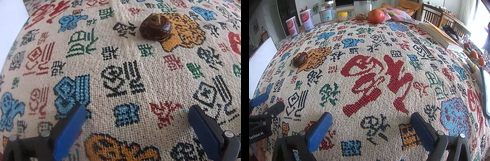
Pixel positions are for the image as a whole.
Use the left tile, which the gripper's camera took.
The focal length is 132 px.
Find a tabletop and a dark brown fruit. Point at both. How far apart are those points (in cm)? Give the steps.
Tabletop: at (129, 64), depth ≈ 14.4 cm
Dark brown fruit: at (155, 27), depth ≈ 15.3 cm
Offset in the image plane ≈ 5.4 cm
Depth offset = 15.3 − 14.4 = 0.9 cm
Total distance = √(offset in the image plane² + depth offset²) = √(5.4² + 0.9²) = 5.5 cm
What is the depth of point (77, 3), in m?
0.251
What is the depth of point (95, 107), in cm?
11.5
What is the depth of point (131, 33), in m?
0.178
